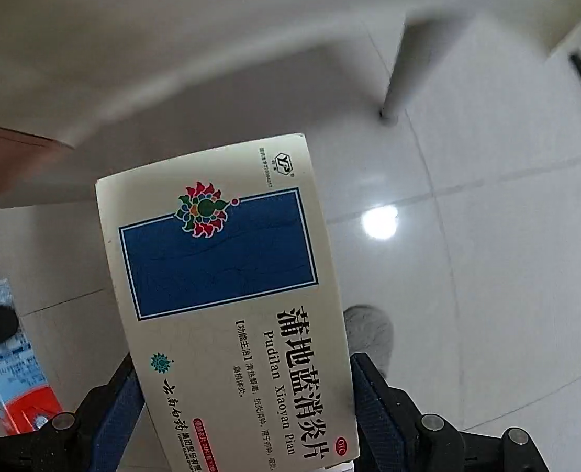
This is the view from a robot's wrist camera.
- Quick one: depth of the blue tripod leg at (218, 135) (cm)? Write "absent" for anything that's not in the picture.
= absent
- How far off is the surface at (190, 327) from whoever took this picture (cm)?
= 9.4
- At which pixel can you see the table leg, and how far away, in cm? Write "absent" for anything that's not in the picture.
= (402, 68), 38.6 cm
